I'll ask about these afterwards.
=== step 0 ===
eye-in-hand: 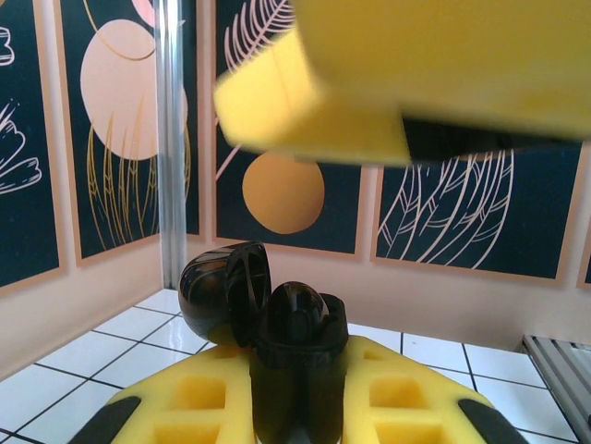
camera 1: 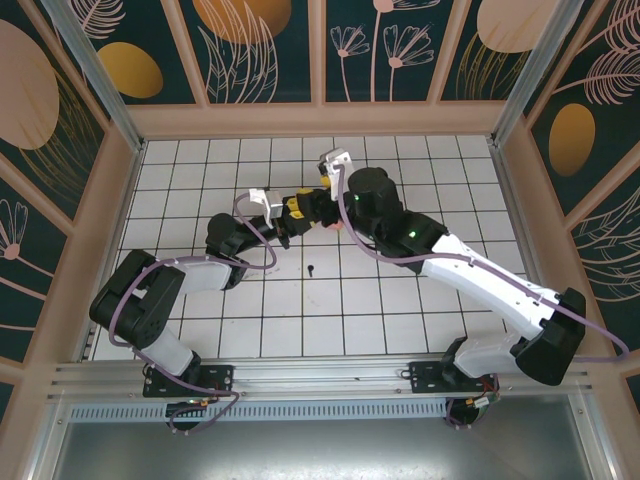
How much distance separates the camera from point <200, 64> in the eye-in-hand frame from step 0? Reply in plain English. Depth: 74.6 cm.
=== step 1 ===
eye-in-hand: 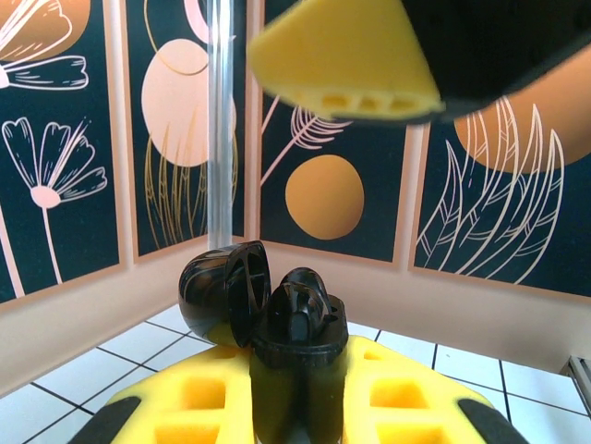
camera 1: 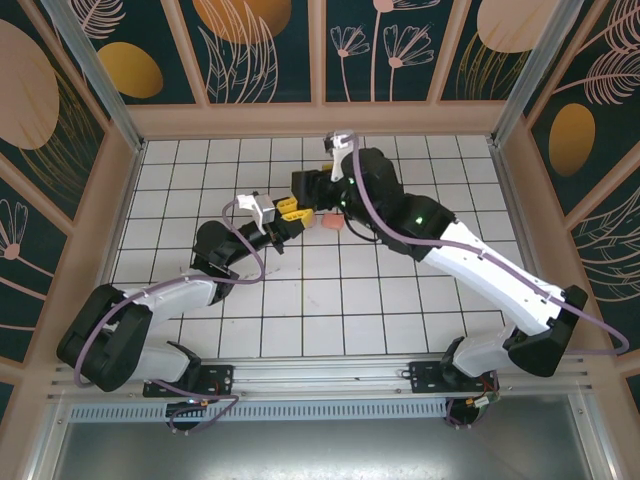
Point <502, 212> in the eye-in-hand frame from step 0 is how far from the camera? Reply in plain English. I'd say 63.4 cm.
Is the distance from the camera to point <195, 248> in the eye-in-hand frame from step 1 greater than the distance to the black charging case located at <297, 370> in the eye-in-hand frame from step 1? Yep.
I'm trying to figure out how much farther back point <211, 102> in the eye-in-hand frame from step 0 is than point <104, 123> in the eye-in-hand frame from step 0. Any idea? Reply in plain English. About 12.1 cm further away.
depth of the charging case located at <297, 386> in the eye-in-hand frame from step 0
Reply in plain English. About 6.9 cm from the camera.
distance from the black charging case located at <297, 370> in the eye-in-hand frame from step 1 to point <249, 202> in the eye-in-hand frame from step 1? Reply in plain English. Estimated: 79.4 cm.
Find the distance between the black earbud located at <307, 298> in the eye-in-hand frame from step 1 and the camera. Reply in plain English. The black earbud located at <307, 298> in the eye-in-hand frame from step 1 sits about 7.7 cm away.
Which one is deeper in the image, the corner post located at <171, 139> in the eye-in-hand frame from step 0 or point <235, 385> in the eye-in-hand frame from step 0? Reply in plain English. The corner post located at <171, 139> in the eye-in-hand frame from step 0 is farther.
